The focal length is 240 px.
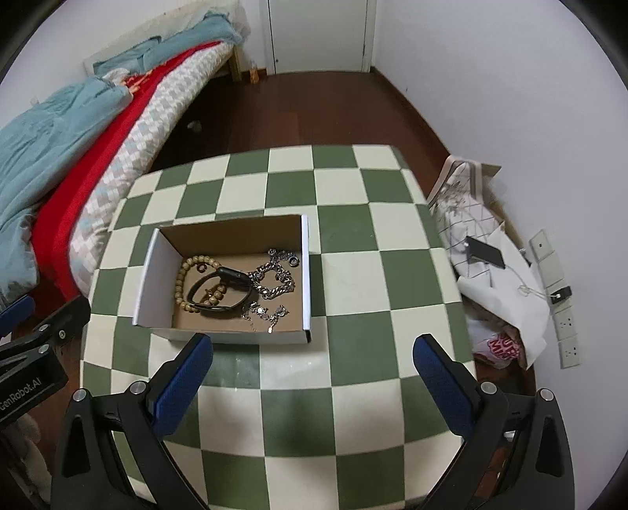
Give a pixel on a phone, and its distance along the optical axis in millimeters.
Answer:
(484, 257), 559 millimeters

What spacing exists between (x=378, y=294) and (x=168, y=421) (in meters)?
0.25

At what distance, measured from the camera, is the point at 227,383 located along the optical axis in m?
0.23

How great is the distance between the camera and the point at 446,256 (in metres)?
0.30

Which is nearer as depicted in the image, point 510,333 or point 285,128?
point 510,333

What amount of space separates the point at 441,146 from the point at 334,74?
4.242ft

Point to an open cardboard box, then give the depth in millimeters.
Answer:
[157, 270], 237 millimeters

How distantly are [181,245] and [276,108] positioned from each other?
1.40 m

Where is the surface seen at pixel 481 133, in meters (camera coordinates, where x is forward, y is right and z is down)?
(0.698, 0.687, -0.542)

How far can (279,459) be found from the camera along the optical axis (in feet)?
0.63

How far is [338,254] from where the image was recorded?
0.30 meters

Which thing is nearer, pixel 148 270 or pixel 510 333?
pixel 148 270

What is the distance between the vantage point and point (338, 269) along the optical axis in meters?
0.29

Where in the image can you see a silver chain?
(274, 280)

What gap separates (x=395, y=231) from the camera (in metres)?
0.32

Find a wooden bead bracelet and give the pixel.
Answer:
[181, 278]

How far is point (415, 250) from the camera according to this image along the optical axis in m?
0.30

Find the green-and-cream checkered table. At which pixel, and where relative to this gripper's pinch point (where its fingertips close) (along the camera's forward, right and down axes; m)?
(353,282), offset (0.155, 0.047, -0.018)

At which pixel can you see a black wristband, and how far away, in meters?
(219, 294), 0.271 meters

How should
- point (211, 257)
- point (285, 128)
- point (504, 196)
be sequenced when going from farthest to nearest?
point (285, 128) → point (504, 196) → point (211, 257)

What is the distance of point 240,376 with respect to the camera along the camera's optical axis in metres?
0.24

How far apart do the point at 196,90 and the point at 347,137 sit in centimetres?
77.4

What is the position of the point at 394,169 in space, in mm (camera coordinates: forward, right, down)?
(375, 140, -166)
